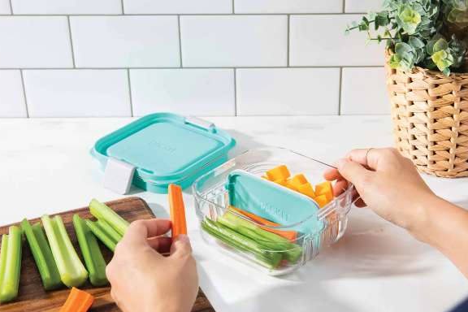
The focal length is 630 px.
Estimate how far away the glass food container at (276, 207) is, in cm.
81.2
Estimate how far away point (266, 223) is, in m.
0.829
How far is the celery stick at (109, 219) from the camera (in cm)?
87.5
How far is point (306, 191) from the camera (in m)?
0.861
